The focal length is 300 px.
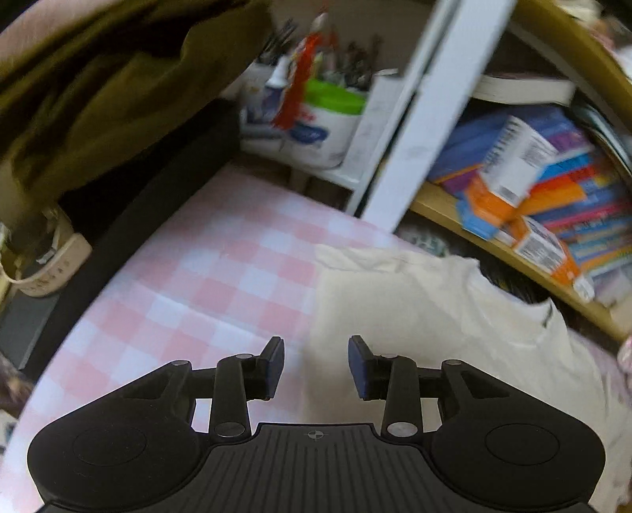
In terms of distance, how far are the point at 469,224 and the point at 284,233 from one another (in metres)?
0.22

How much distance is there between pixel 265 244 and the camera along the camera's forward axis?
0.721 feet

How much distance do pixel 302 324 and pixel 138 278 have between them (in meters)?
0.11

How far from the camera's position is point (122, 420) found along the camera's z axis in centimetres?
5.3

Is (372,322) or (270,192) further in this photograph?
(270,192)

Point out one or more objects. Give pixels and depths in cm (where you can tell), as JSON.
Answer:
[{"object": "white post", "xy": [430, 103], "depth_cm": 23.7}, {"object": "white pen tub", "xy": [316, 118]}, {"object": "dark bag", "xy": [98, 99], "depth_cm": 11.1}]

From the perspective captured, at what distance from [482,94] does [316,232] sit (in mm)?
236

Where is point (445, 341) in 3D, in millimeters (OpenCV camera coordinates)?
(100, 56, 208)

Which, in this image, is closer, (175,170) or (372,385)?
(372,385)

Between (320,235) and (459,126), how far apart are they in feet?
0.79

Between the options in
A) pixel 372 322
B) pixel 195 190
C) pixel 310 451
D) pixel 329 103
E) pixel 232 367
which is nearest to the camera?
pixel 310 451

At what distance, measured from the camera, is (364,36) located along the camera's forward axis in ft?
1.16

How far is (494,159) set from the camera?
293mm

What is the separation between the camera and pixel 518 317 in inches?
9.96

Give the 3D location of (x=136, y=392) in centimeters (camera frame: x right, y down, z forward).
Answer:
(-5.3, 3.7, 7.0)

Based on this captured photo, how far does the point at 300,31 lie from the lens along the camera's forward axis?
36.8 cm

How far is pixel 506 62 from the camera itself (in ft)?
0.69

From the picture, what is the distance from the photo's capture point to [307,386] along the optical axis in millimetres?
155
